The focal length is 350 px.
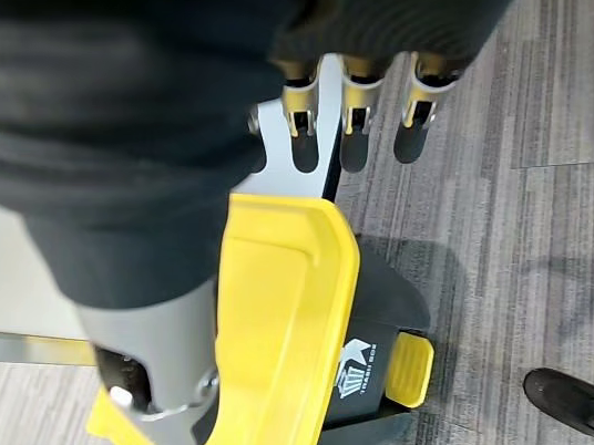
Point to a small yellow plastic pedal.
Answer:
(408, 368)

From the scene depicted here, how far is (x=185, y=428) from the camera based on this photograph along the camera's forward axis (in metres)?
0.086

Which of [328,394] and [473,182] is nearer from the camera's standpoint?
[328,394]

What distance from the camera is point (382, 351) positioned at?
1.502 ft

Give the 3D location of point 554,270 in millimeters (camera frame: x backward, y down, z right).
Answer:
(-572, 78, 414)

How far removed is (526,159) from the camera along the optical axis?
64.6cm

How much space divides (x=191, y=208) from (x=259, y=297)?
0.884 ft

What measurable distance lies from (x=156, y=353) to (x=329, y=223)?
251 mm

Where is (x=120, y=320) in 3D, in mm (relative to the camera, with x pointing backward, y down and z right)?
(-65, 19, -34)

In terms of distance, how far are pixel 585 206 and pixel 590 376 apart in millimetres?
264

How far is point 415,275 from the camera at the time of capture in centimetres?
67.5

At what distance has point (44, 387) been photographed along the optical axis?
4.032ft

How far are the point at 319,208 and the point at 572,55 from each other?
0.659 meters

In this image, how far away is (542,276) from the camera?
1.895 ft

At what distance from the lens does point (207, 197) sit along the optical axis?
0.063 metres

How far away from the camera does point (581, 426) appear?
48.6cm

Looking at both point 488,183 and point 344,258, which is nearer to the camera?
point 344,258

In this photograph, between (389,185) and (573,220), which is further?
(389,185)
